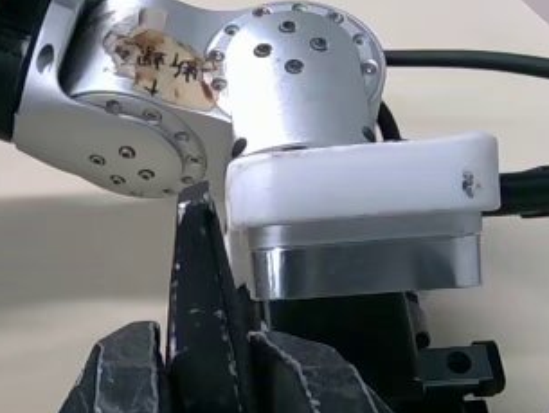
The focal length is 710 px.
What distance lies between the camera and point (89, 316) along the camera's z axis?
252 mm

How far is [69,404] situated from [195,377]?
1.5 centimetres

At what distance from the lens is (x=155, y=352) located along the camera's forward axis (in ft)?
0.263

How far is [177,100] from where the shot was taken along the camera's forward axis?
0.220 metres

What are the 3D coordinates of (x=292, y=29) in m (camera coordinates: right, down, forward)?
(0.005, -0.052, 0.219)

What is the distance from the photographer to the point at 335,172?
13.1cm

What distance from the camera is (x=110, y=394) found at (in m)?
0.071

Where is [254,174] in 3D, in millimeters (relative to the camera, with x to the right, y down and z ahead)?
(-4, -6, 133)

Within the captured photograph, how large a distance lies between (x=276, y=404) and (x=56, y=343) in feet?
0.587

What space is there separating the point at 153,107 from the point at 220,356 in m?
0.149

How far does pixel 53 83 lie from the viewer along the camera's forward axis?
0.213 metres

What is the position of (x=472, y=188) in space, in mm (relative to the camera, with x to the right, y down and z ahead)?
(34, -3, 130)

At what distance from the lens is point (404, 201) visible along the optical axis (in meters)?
0.129

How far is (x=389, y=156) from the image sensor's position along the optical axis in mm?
131

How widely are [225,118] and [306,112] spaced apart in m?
0.029

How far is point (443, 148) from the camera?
131 mm

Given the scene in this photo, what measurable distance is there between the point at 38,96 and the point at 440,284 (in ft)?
0.452
